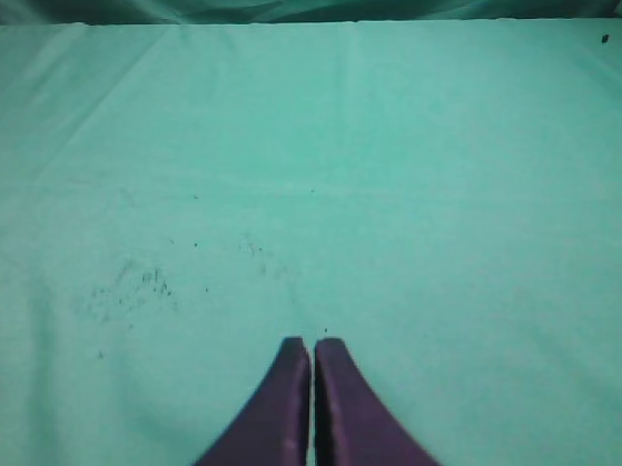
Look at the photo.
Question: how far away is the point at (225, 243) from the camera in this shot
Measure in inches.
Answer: 13.7

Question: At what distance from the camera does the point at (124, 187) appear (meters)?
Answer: 0.406

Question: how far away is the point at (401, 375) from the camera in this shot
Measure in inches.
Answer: 10.5

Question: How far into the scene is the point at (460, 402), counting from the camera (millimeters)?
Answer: 254

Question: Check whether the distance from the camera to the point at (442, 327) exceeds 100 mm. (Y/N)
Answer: Y

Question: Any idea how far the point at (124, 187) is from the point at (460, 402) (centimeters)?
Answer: 28.0

